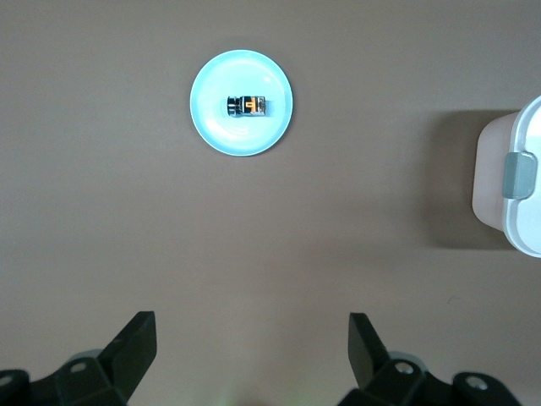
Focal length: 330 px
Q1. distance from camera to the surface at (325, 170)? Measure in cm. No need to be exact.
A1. ~62 cm

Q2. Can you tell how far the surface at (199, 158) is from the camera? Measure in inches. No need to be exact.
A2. ~24 in

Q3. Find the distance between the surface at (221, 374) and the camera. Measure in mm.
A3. ~682 mm

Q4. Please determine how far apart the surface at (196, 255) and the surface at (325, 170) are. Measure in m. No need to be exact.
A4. ~0.30 m

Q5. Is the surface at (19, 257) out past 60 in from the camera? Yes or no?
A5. no

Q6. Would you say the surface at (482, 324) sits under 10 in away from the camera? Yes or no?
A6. no

